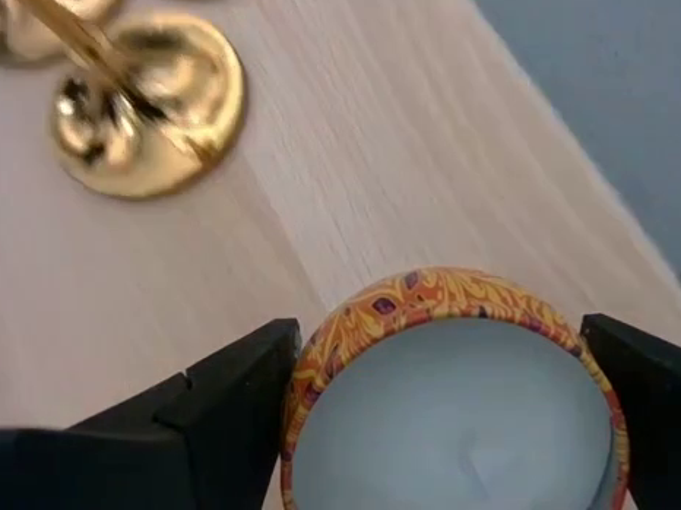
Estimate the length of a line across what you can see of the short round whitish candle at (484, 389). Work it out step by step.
True span ≈ 5.4 cm
Edge pixels: (291, 389), (610, 389)
Apparent span = 610 − 291 = 319 px
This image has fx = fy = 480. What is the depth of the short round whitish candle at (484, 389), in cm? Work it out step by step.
Depth = focal length × true span ÷ apparent span = 480 × 5.4 ÷ 319 = 8.1 cm
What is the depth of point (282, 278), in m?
0.141
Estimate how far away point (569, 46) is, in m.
1.263
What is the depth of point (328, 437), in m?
0.078
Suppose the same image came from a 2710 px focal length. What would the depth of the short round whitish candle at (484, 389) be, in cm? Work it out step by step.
Depth = focal length × true span ÷ apparent span = 2710 × 5.4 ÷ 319 = 45.9 cm
